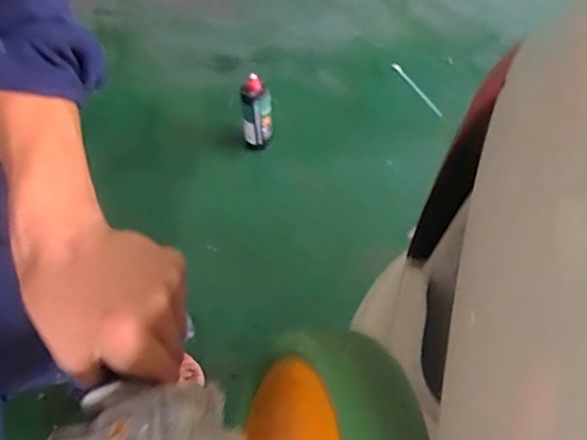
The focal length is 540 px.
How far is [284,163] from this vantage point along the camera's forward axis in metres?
1.782

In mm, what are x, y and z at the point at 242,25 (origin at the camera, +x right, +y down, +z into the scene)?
(-189, -728, 2001)

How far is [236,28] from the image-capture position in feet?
6.513

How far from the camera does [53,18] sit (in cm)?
35.7

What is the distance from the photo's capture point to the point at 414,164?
155.7 cm

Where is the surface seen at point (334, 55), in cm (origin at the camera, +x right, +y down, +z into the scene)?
(14.3, -57.0, 186.1)

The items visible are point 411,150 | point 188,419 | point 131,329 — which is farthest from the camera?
point 411,150

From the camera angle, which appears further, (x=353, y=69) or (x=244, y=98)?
(x=353, y=69)

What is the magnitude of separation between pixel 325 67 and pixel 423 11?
1.498 feet

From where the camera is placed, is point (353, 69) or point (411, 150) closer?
point (411, 150)

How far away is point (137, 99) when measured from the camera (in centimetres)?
188.2

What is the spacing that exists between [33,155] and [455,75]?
164.3 centimetres

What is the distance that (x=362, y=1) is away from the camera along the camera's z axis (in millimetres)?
2068

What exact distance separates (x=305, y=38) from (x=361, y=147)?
1.701ft

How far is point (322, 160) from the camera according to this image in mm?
1743

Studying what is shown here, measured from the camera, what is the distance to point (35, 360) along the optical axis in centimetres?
56.7

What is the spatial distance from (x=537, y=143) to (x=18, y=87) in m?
0.390

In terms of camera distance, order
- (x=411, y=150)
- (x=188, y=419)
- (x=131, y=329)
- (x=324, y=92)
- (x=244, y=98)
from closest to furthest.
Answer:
(x=188, y=419) < (x=131, y=329) < (x=244, y=98) < (x=411, y=150) < (x=324, y=92)

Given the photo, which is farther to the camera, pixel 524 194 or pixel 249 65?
pixel 249 65

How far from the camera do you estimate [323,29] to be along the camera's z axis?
1949 mm

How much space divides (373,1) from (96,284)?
78.62 inches

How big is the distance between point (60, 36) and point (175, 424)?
26.7 cm

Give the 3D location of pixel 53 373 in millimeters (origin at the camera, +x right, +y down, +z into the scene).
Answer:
(-285, 182, 637)
